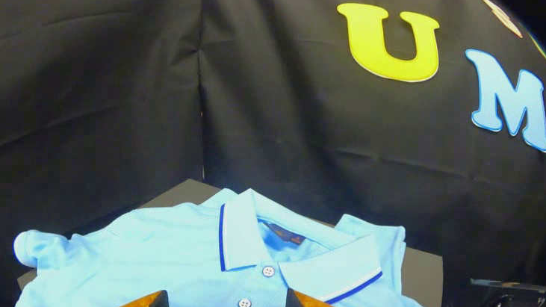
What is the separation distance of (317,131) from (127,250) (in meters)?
0.689

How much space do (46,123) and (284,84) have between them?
71.4 cm

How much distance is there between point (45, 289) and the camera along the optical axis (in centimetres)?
11.7

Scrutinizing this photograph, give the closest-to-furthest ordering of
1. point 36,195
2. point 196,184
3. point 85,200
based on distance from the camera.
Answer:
point 196,184 < point 36,195 < point 85,200

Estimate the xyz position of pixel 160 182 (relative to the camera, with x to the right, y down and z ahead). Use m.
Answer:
(-0.375, 0.103, 0.755)

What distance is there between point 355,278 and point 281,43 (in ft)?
2.514

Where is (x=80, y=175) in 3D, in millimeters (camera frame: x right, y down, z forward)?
(-546, 46, 541)

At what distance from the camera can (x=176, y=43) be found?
0.684m

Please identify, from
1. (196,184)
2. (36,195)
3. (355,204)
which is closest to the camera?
(196,184)

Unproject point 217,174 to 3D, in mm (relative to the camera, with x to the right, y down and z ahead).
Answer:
(-212, 90, 925)

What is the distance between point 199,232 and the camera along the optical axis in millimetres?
229

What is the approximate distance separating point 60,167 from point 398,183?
1011mm

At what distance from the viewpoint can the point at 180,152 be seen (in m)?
0.789

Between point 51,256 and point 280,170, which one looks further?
point 280,170

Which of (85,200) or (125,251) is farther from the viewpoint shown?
(85,200)

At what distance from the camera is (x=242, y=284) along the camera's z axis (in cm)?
16.5

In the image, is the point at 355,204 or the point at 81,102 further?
the point at 355,204

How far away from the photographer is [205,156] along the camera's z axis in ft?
2.950

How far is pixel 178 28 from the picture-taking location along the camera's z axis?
26.41 inches

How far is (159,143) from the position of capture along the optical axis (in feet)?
2.381

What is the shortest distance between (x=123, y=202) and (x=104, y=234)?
0.529m

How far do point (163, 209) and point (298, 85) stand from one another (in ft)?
2.079

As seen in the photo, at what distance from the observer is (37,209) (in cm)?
43.8
